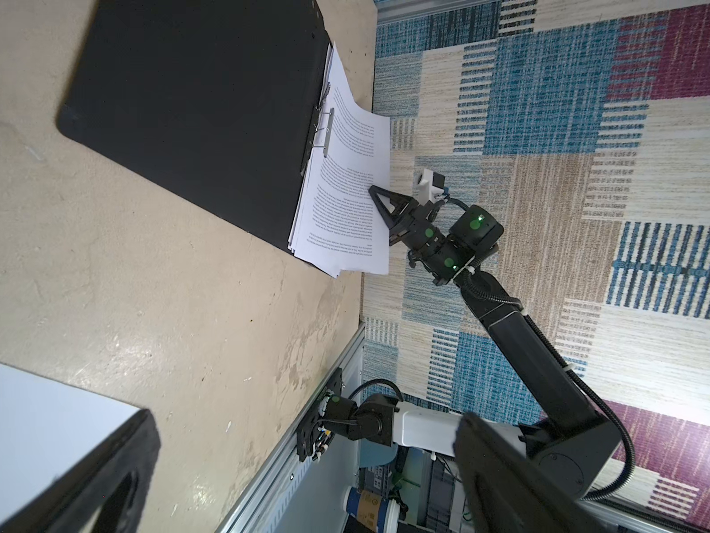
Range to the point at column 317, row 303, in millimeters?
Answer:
527 millimeters
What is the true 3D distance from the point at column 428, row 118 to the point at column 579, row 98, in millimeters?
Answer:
275 millimeters
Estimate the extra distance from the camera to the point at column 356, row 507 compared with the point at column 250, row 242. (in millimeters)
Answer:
543 millimeters
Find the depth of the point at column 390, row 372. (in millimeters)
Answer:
894 millimeters
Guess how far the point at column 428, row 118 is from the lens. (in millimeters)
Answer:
725 millimeters
